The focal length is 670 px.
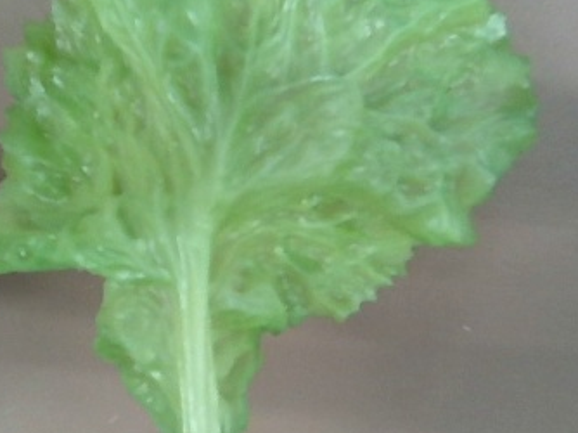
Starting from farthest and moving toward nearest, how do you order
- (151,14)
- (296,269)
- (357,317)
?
(357,317), (296,269), (151,14)

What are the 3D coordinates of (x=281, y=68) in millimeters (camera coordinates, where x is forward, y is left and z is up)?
(129, 2, 28)

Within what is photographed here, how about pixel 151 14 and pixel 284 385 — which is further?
pixel 284 385

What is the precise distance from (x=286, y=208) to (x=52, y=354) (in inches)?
5.43

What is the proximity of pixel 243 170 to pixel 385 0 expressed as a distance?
0.044m

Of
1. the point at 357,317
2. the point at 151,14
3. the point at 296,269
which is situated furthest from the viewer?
the point at 357,317

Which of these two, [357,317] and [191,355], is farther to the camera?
[357,317]

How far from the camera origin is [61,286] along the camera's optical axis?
0.225 meters

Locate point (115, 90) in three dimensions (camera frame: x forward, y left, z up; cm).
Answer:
(12.9, 3.4, 2.4)

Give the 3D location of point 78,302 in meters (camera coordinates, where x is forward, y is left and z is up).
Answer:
(0.228, 0.073, -0.030)

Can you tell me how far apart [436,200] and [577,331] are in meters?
0.122

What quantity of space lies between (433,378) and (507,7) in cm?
12.5

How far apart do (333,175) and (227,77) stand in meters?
0.028

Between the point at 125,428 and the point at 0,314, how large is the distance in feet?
0.205

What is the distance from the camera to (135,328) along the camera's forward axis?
0.139 meters

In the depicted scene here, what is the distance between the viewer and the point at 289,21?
129mm

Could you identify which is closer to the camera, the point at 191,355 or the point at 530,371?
the point at 191,355

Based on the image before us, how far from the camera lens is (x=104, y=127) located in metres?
0.131

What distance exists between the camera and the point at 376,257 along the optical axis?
0.483 feet

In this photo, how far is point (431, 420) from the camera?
0.801 feet

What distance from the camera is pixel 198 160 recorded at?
0.128m

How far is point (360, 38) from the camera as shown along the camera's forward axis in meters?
0.133

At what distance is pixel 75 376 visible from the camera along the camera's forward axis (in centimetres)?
23.8
